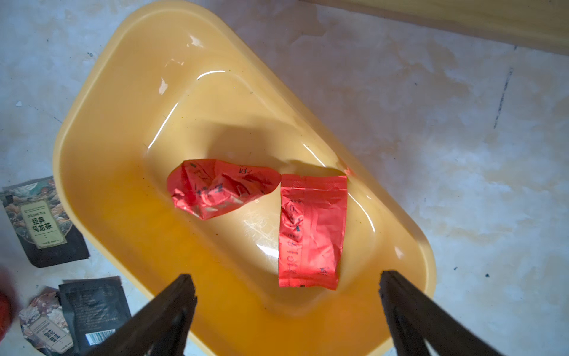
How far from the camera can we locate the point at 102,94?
0.432ft

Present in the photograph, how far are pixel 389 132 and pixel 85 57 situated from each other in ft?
0.949

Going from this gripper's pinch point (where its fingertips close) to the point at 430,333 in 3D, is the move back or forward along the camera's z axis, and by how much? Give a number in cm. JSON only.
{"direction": "back", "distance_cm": 2.7}

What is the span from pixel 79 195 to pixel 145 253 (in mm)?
60

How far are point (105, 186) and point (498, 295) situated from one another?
13.83 inches

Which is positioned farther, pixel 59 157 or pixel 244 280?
pixel 244 280

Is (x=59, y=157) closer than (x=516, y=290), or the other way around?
(x=59, y=157)

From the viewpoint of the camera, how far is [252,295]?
198 mm

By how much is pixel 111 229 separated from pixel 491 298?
12.93 inches

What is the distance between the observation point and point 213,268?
18.6 centimetres

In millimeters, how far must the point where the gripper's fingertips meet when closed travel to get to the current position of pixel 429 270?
92

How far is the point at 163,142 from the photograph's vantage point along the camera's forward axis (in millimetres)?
189

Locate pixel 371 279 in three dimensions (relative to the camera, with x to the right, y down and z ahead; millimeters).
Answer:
(73, 81, 168)

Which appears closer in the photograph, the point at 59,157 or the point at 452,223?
the point at 59,157

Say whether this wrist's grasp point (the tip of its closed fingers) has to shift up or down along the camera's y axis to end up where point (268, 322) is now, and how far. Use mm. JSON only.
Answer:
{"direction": "down", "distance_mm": 77}

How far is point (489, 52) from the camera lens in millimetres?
152

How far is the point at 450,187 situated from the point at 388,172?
0.053 metres

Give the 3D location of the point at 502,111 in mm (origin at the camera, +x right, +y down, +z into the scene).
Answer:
(173, -48, 158)

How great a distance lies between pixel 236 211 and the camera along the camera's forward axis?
0.194 metres

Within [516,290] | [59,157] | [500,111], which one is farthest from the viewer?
[516,290]

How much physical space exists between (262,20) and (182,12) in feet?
0.257

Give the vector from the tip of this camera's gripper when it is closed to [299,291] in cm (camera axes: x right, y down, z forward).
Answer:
(1.4, 5.7, 10.4)

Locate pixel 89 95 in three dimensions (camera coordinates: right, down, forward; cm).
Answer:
(-12.5, -4.8, 12.7)

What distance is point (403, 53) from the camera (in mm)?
159

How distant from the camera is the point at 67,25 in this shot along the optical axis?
0.187 meters

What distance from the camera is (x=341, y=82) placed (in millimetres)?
167

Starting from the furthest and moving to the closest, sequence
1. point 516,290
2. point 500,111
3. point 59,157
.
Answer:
point 516,290 → point 500,111 → point 59,157
